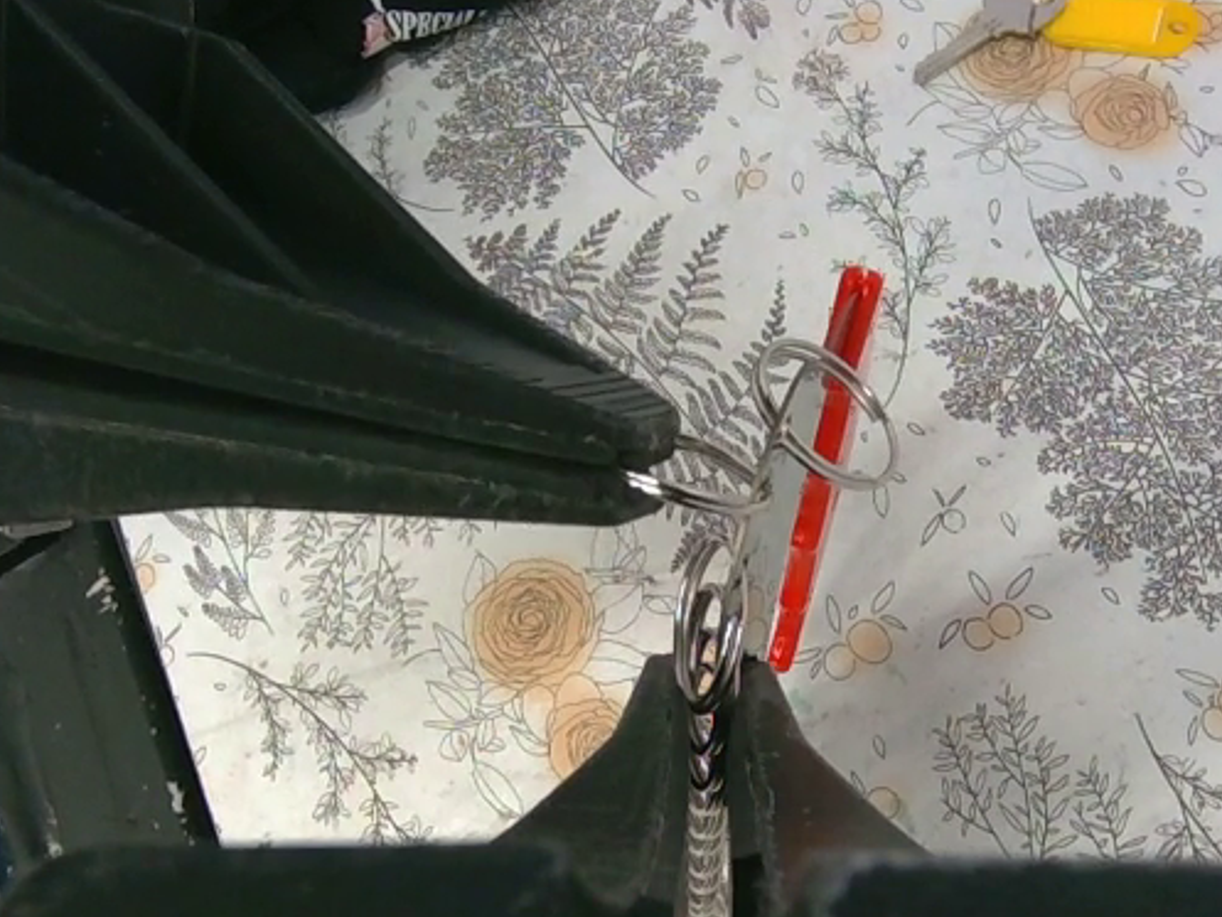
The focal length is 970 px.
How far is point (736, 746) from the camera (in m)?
0.108
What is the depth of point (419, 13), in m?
0.333
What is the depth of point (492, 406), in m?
0.091
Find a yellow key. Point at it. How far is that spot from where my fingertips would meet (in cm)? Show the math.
Where the fingertips would meet: at (714, 684), depth ≈ 14.9 cm
Yellow key: at (1107, 23), depth ≈ 29.5 cm
Ahead = object depth − fingertip depth = 29.5 − 14.9 = 14.6 cm
Right of the fingertips ≈ 12.1 cm
Down from the fingertips ≈ -18.6 cm
Distance = √(ahead² + right² + down²) = √(14.6² + 12.1² + (-18.6)²) = 26.6 cm
